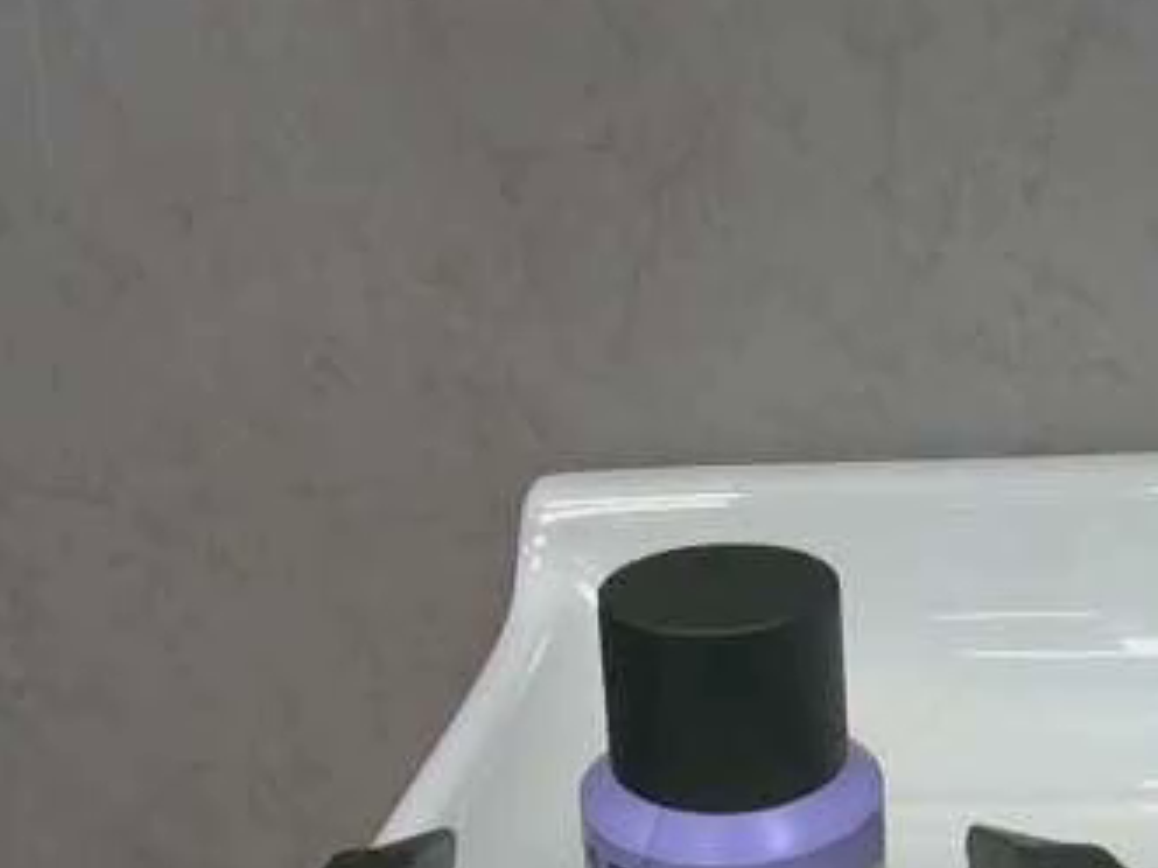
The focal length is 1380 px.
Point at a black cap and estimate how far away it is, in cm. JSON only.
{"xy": [722, 635], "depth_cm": 17.5}
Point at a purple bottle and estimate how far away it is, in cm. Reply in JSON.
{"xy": [729, 803], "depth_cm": 17.9}
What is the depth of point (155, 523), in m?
0.464
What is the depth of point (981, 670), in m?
0.373
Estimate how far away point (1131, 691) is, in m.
0.363
